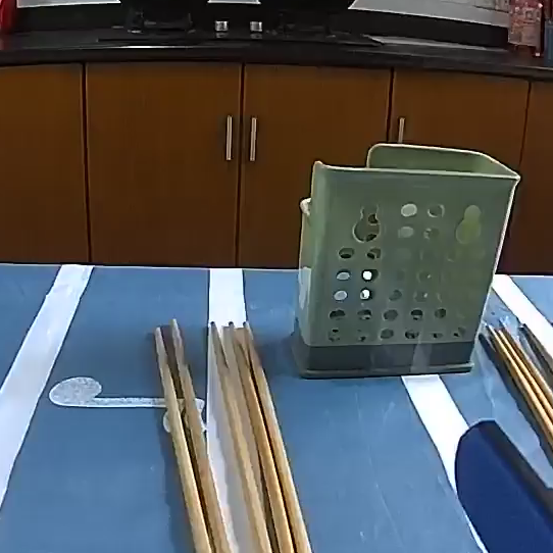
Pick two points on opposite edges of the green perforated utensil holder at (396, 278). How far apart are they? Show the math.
Actual size: about 15.9 cm
Opposite edges: (393, 376), (416, 146)
Size in pixels = sqrt((416 - 393)^2 + (376 - 146)^2) = 231 px
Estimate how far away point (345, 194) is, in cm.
35.7
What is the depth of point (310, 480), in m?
0.316
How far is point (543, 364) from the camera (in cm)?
41.8
